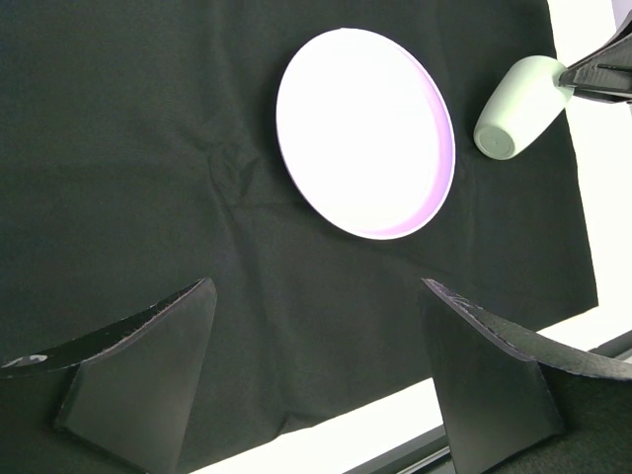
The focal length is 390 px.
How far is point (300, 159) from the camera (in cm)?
34.1
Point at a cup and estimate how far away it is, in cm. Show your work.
Pixel: (527, 99)
Edge pixels: (496, 89), (547, 127)
Size in pixels = √((547 − 496)² + (127 − 89)²) = 64 px
Actual size ≈ 7.0 cm
Distance = focal length × actual size / size in pixels = 390 × 7.0 / 64 = 42.7 cm
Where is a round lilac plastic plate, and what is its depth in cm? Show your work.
Pixel: (365, 132)
Edge pixels: (331, 32), (399, 237)
Size in pixels = √((399 − 331)² + (237 − 32)²) = 216 px
Actual size ≈ 19.8 cm
Distance = focal length × actual size / size in pixels = 390 × 19.8 / 216 = 35.8 cm
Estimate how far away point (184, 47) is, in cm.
31.1
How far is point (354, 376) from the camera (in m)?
0.355
